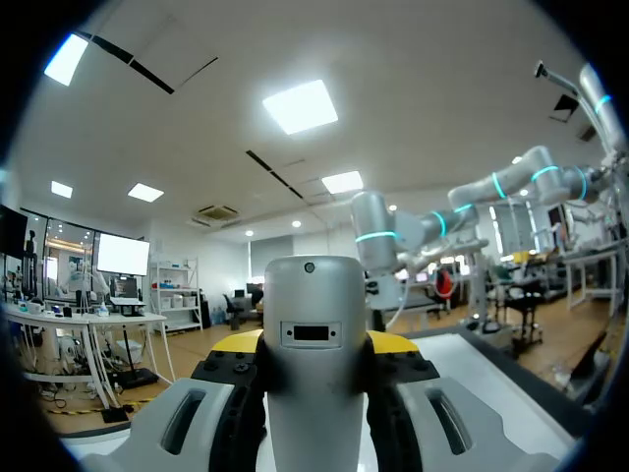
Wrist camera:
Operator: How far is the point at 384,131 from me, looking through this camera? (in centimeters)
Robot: The camera sees the point at 384,131 at a depth of 219.6 cm.
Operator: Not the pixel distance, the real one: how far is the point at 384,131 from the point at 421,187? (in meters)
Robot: The point at 421,187 lies at a distance from the point at 384,131 of about 1.968 m.
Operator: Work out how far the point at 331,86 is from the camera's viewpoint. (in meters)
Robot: The point at 331,86 is at a depth of 1.527 m.
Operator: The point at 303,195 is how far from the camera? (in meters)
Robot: In camera coordinates, the point at 303,195 has a depth of 3.833 m.
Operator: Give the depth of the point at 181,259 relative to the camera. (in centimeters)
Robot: The distance between the lens and the point at 181,259 is 423.0 cm.
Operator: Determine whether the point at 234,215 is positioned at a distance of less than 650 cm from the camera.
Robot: Yes.
